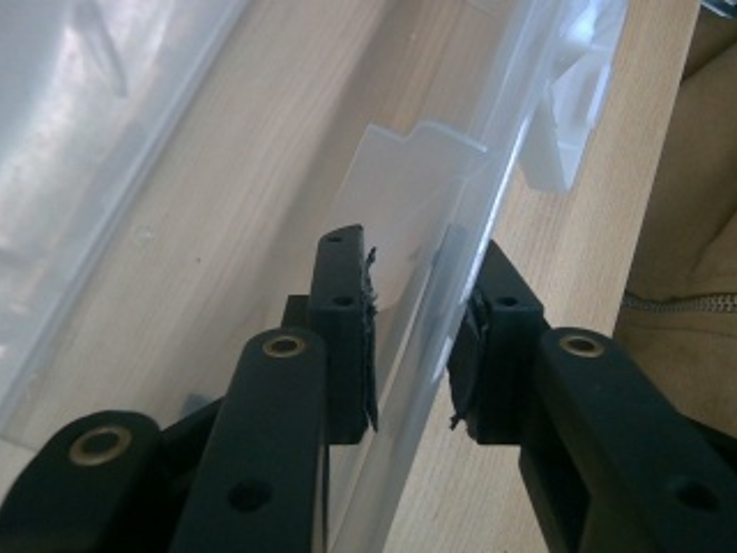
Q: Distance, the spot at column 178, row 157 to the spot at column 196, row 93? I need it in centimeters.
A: around 2.5 cm
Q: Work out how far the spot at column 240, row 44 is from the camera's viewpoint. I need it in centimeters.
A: around 18.1 cm
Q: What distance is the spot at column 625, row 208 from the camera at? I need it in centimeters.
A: around 20.2 cm
